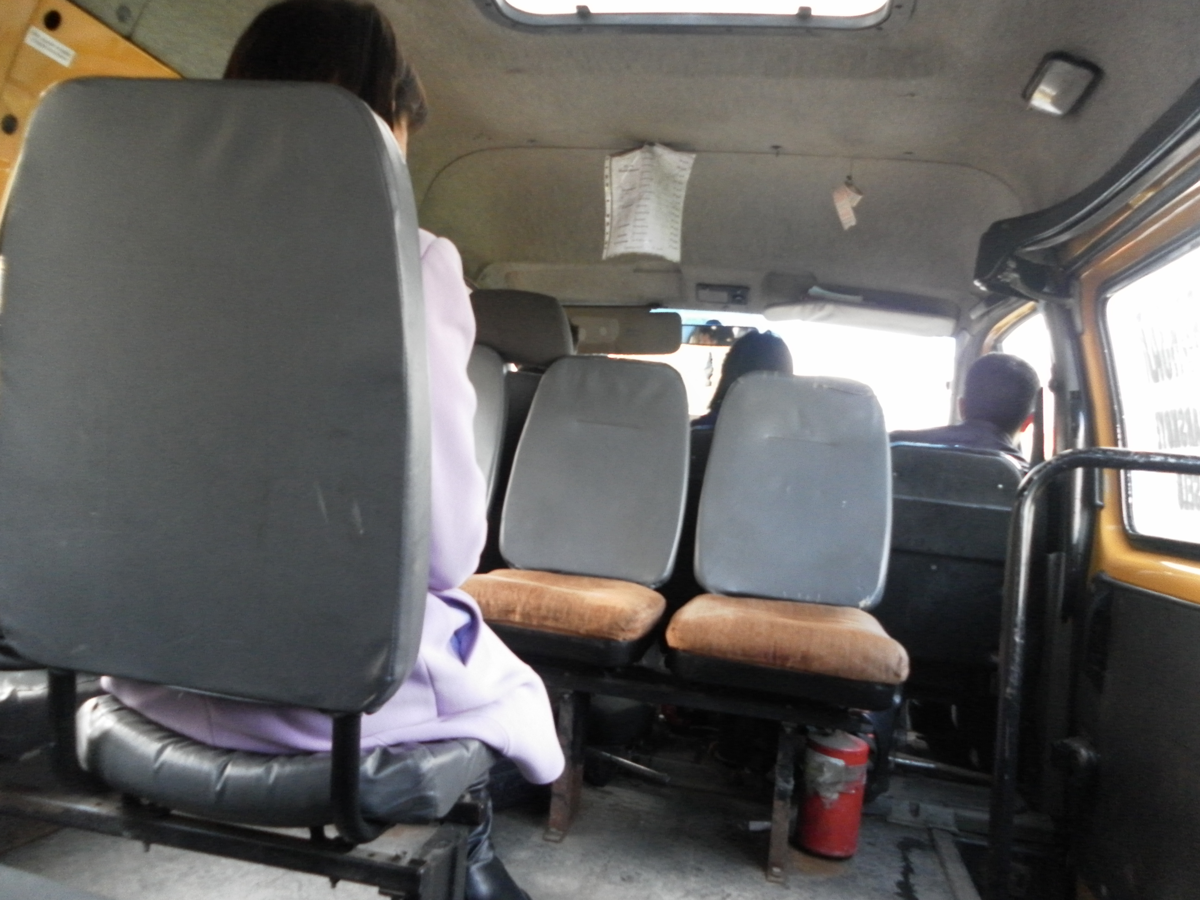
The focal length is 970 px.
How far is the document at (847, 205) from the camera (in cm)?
253.8
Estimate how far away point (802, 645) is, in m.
1.716
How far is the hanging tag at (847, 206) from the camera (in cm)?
253.8
